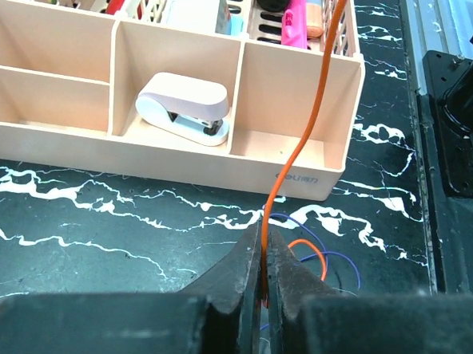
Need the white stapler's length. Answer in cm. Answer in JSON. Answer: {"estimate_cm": 6.3}
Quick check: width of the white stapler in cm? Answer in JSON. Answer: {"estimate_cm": 4.2}
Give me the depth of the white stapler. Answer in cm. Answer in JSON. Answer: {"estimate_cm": 23.0}
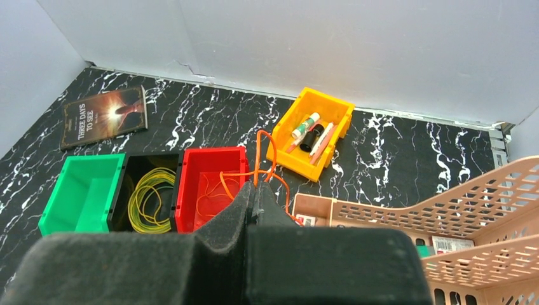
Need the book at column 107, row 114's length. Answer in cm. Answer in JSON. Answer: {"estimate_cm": 20.7}
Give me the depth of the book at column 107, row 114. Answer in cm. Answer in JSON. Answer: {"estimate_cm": 70.4}
